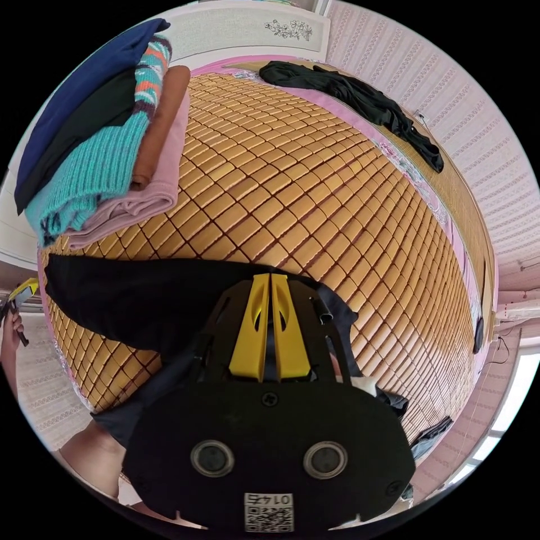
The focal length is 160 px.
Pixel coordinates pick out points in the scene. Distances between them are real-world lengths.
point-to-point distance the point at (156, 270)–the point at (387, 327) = 32 cm
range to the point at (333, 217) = 20 cm
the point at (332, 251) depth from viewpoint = 19 cm
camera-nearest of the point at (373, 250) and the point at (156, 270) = the point at (156, 270)
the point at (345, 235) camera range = 20 cm
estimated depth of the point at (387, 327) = 19 cm
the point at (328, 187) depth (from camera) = 20 cm
